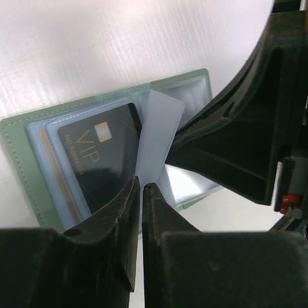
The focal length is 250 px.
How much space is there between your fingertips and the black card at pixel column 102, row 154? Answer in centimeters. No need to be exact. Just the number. 3
